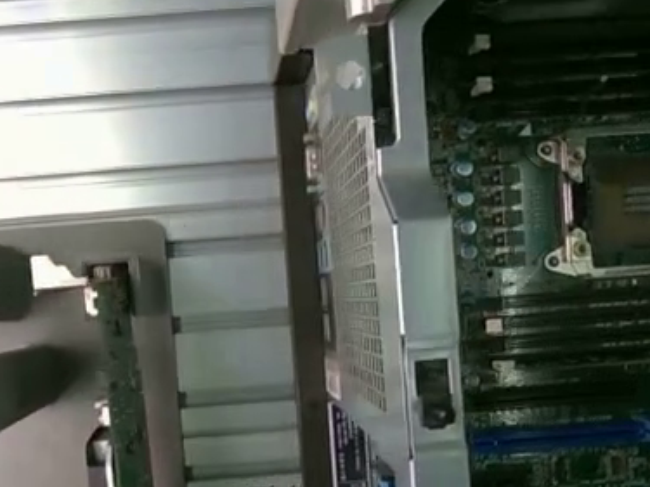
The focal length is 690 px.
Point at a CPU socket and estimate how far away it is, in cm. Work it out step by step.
Position in the image: (642, 189)
Edges: (630, 129), (640, 275)
Size in pixels = sqrt((640 - 630)**2 + (275 - 129)**2) = 146 px
Actual size ~ 7.3 cm
Depth = focal length * actual size / size in pixels = 690 * 7.3 / 146 = 34.5 cm
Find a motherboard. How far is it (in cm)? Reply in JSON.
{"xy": [630, 326], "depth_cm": 34.3}
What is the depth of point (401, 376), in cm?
19.7
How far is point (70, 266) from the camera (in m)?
0.353
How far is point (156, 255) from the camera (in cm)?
35.3
